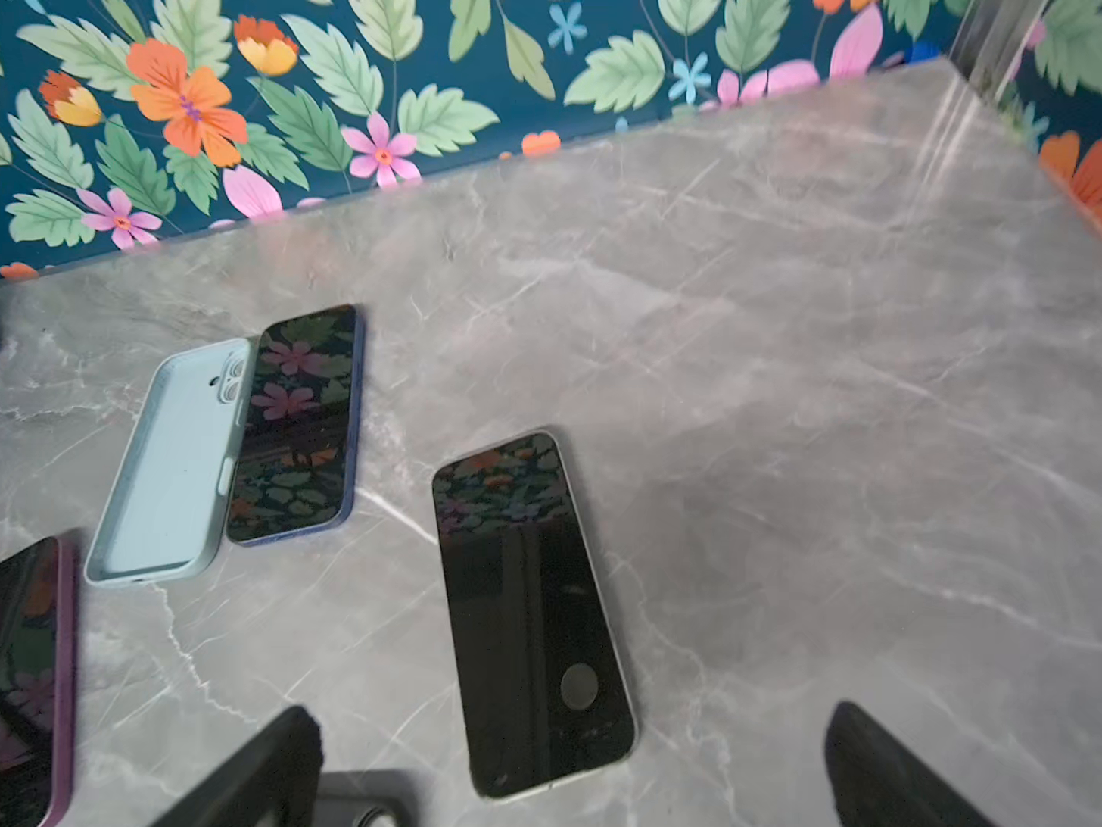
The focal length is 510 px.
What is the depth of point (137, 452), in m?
0.330
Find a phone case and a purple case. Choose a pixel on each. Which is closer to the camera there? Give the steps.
Phone case: at (159, 532), depth ≈ 29.8 cm
Purple case: at (63, 689), depth ≈ 25.7 cm
Comparison: 25.7 < 29.8
Closer: purple case
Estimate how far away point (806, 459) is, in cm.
24.3
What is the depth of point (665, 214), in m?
0.336
